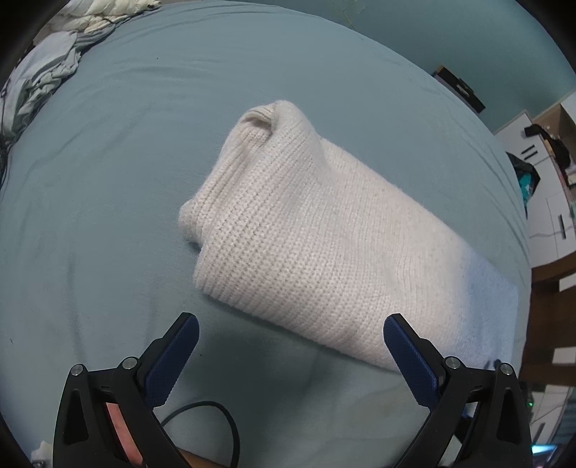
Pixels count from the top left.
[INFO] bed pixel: (108, 180)
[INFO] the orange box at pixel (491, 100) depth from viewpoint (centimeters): No orange box visible.
